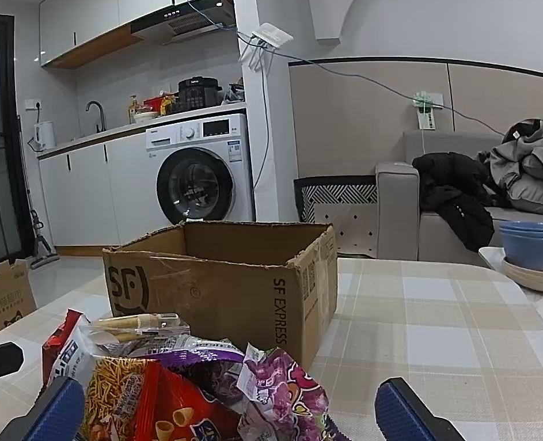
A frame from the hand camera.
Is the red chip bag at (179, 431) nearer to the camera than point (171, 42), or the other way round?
red chip bag at (179, 431)
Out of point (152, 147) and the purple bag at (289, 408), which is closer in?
purple bag at (289, 408)
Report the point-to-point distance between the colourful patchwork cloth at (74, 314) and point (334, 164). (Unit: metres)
Colourful patchwork cloth not visible
